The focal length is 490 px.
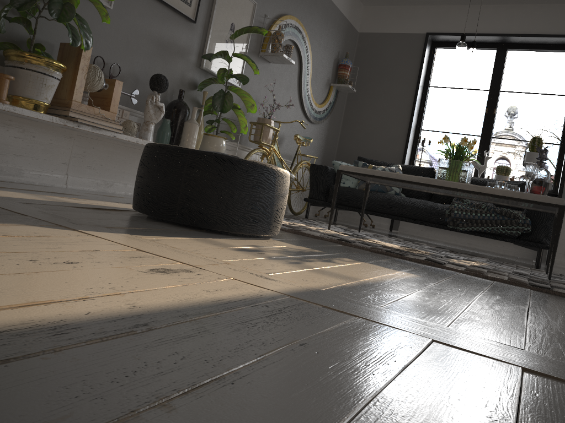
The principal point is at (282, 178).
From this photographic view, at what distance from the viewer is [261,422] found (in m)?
0.48

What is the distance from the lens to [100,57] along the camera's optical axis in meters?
3.06

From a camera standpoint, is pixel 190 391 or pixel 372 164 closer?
pixel 190 391

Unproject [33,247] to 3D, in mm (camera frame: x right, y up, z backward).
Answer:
(-558, -155, -1095)

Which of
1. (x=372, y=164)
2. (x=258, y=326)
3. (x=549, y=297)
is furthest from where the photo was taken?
(x=372, y=164)

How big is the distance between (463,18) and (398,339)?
6.12m

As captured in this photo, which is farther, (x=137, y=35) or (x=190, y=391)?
(x=137, y=35)

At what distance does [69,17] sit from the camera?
2.35m

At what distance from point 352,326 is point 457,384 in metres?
0.25

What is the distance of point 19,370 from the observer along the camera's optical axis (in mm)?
493

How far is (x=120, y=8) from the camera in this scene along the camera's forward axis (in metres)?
3.19

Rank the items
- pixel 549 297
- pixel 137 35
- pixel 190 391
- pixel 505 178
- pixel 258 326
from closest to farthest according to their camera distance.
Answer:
1. pixel 190 391
2. pixel 258 326
3. pixel 549 297
4. pixel 137 35
5. pixel 505 178

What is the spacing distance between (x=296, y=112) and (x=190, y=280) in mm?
4618

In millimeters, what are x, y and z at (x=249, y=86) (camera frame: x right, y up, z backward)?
(-312, 872, -4647)

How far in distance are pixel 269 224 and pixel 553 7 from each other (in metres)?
5.26

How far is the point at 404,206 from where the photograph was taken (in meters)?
4.54

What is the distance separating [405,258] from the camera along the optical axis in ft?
8.47

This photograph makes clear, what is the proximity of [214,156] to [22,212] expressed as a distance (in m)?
0.75

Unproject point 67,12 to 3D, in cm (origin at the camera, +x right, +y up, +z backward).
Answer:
(-104, 80, -236)

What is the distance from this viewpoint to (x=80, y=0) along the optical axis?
115 inches

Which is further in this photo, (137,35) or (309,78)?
(309,78)

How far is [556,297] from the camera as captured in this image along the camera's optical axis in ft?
7.13

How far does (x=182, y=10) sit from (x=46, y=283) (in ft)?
10.5
